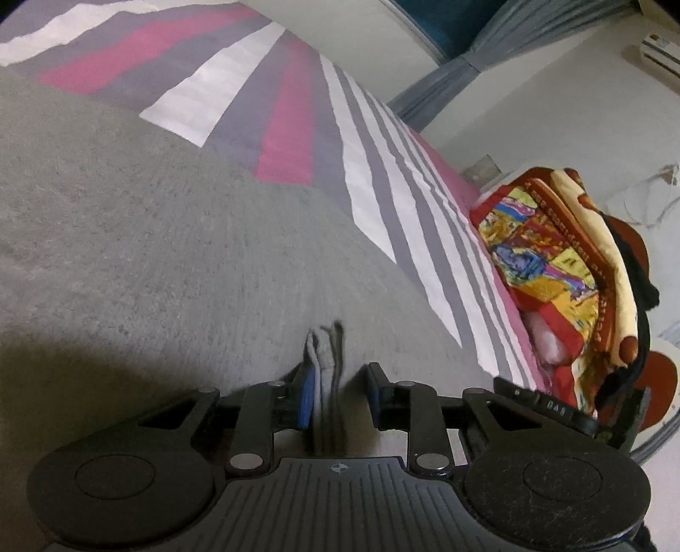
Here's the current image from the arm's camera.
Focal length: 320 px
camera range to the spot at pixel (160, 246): 11.1 cm.
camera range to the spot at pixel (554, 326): 63.3 cm.
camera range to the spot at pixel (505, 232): 83.4 cm.
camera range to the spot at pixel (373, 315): 19.2 cm.
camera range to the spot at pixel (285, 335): 13.9 cm.
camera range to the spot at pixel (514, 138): 160.7 cm.
